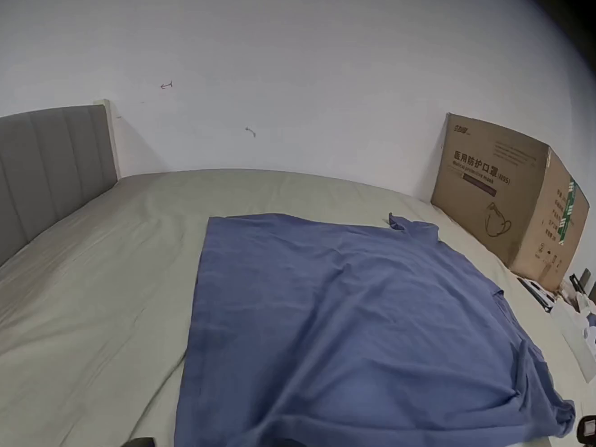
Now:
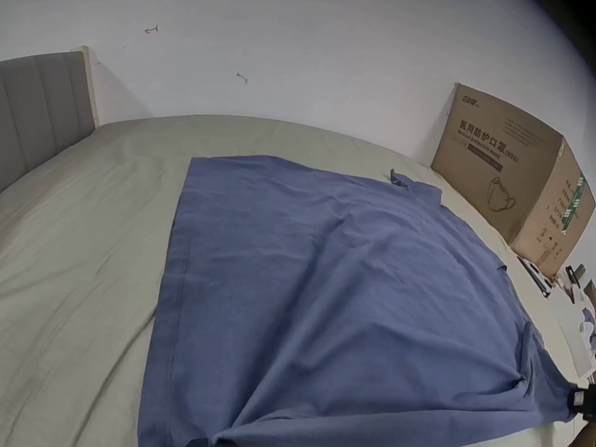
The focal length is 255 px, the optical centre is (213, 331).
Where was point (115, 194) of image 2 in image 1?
[144, 251]
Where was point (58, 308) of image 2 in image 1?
[101, 349]
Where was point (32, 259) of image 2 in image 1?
[73, 305]
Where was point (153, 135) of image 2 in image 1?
[172, 191]
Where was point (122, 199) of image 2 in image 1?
[150, 256]
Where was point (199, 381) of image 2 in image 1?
[222, 409]
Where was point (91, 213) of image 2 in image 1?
[124, 267]
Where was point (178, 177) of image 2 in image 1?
[198, 236]
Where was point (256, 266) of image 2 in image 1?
[267, 317]
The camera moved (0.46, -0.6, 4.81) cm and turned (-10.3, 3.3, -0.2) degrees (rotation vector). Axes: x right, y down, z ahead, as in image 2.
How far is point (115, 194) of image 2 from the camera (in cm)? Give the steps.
Same point in image 1: (144, 251)
Lens distortion: too large to triangulate
Depth by eye ≈ 32.8 cm
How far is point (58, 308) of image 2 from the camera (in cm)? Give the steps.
Same point in image 1: (101, 349)
Lens distortion: too large to triangulate
Depth by eye ≈ 20.6 cm
